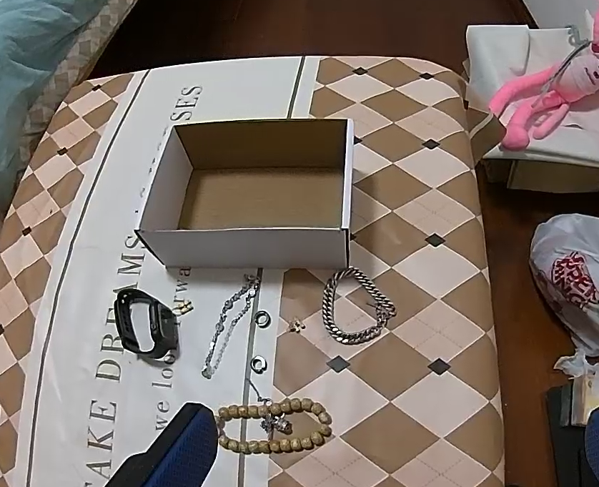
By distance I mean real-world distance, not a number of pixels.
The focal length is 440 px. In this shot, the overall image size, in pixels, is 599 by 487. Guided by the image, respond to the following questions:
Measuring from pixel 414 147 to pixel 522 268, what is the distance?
1.723 feet

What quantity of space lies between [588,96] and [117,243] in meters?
0.917

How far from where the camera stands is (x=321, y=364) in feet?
1.168

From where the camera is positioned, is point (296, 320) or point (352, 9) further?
point (352, 9)

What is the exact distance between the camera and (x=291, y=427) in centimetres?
33.2

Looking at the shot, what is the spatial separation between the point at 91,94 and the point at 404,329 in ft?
1.786

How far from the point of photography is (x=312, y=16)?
4.470ft

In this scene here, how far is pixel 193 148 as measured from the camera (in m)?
0.442

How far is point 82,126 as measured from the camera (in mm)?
544

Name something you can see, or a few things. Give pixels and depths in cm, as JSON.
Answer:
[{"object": "white plastic bag", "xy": [595, 282], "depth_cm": 61.2}]

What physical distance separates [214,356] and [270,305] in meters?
0.067

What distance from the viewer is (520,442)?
667mm

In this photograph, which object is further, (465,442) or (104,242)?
(104,242)

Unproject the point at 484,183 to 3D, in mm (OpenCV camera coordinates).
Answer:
(414, -143, 937)

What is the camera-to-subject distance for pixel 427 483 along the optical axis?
0.971 ft

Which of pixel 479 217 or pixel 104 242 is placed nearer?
pixel 479 217

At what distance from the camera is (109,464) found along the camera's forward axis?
0.333 meters

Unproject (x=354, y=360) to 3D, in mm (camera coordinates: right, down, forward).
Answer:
(44, 96, 354)
